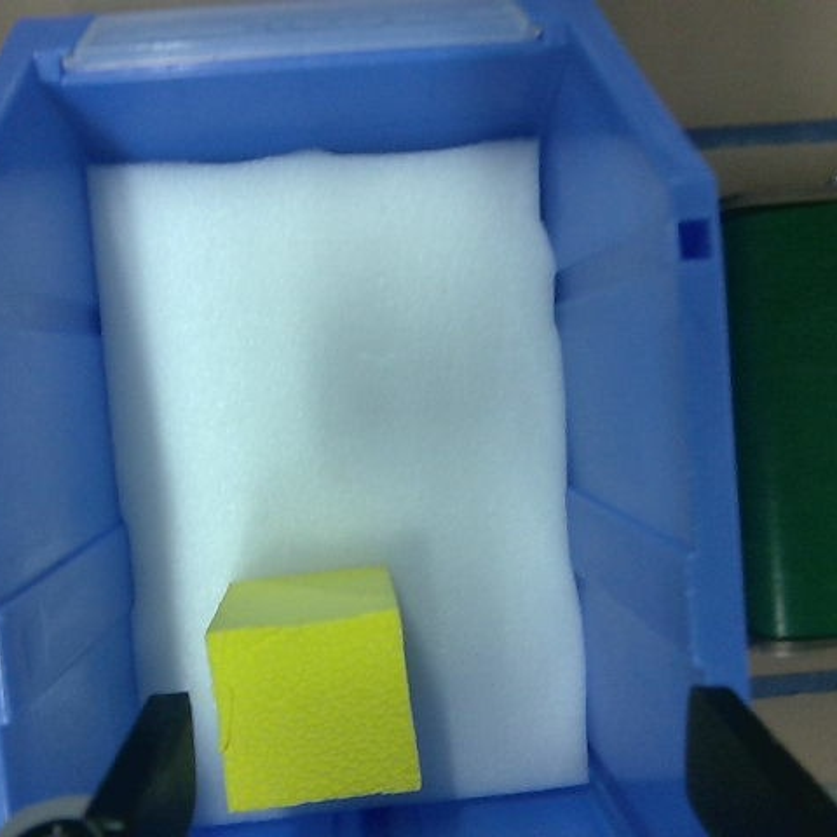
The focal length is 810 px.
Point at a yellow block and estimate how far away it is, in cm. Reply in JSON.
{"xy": [314, 710], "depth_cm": 25.4}
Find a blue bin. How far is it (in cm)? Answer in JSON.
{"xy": [9, 523], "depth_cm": 22.4}
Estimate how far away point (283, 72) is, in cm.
26.6
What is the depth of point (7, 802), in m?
0.210
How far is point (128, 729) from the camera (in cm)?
29.6
